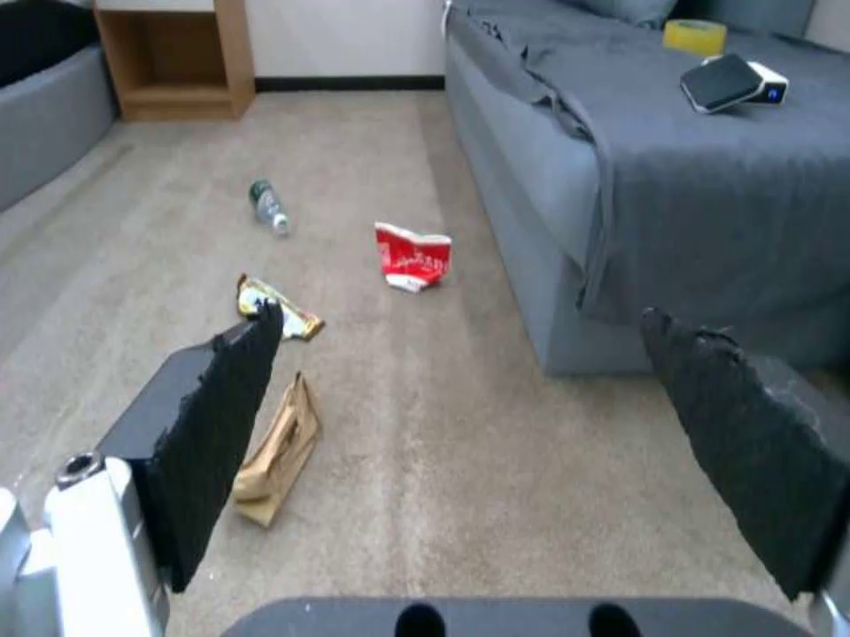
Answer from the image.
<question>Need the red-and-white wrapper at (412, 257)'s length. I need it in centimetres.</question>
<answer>It's 15.6 centimetres long.</answer>
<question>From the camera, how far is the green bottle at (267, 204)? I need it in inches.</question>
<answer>I'd say 40.3 inches.</answer>
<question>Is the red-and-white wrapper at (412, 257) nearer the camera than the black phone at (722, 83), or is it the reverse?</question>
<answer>The black phone is the nearer one.</answer>
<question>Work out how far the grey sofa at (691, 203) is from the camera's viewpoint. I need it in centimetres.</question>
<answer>Close to 51.9 centimetres.</answer>
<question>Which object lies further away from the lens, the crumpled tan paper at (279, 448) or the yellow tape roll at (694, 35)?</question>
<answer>Looks like the yellow tape roll.</answer>
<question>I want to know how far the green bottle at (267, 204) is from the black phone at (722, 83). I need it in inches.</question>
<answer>Straight line: 35.7 inches.</answer>
